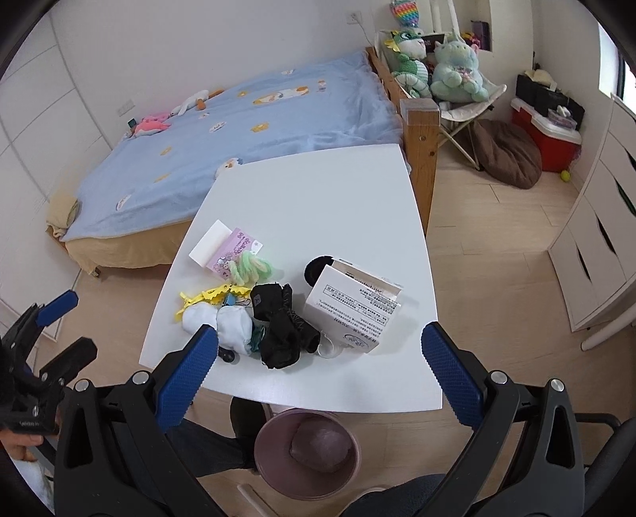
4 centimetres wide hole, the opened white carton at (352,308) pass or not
no
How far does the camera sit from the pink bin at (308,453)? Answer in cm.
46.6 centimetres
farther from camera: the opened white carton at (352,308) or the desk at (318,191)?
the desk
